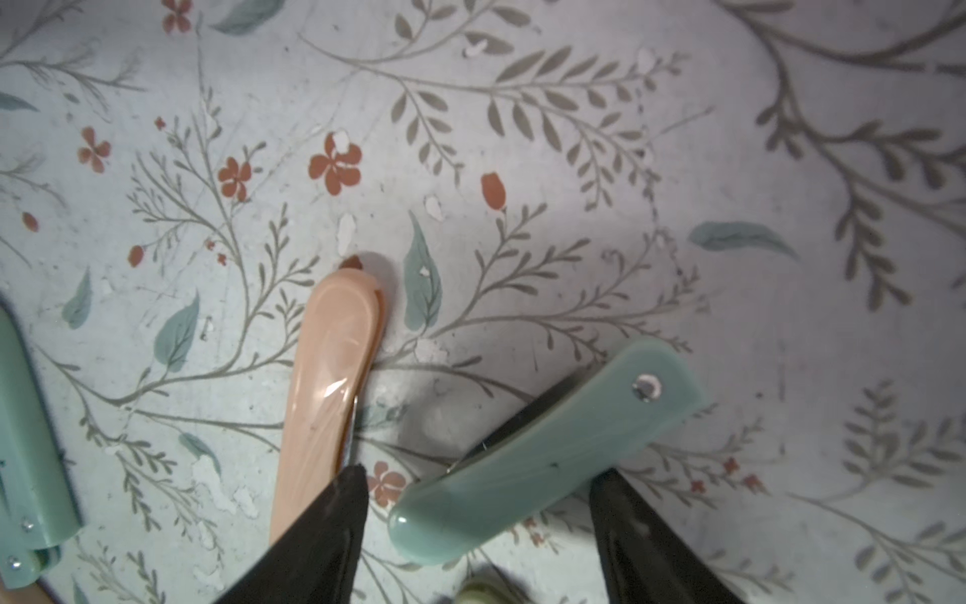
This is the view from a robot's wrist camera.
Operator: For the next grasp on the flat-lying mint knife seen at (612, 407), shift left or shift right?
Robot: right
